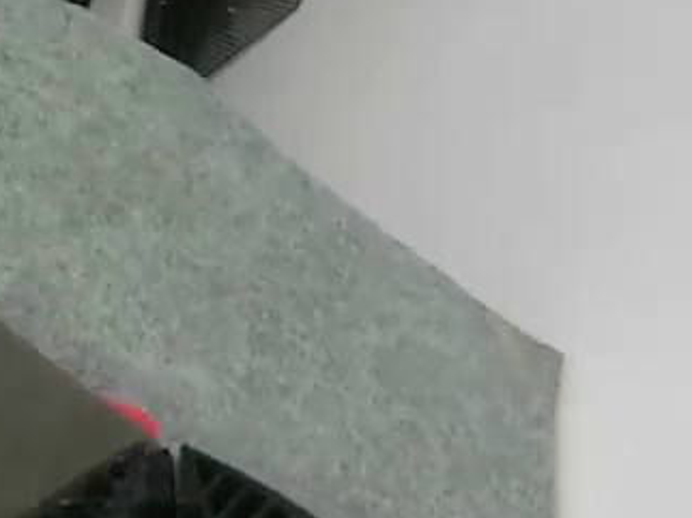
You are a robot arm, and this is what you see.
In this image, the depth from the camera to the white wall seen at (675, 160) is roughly 65 cm.
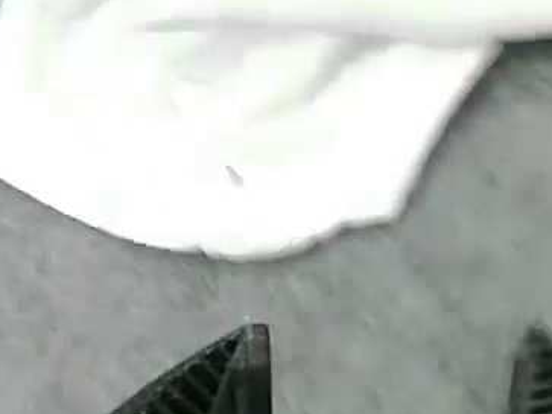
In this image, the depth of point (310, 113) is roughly 26 cm.
